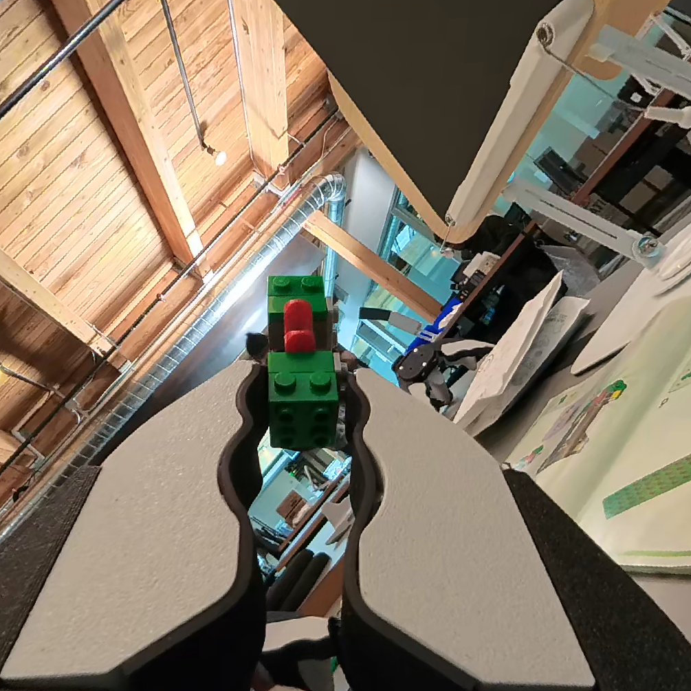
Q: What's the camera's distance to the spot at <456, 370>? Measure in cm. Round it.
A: 104 centimetres from the camera.
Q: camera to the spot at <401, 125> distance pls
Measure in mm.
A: Its depth is about 538 millimetres.
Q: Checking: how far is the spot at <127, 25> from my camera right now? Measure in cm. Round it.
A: Around 354 centimetres.
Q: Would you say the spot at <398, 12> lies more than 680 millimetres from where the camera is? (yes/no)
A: No.
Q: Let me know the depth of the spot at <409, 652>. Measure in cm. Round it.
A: It's roughly 6 centimetres from the lens.
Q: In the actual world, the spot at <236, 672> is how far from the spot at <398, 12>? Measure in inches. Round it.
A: They're about 19 inches apart.
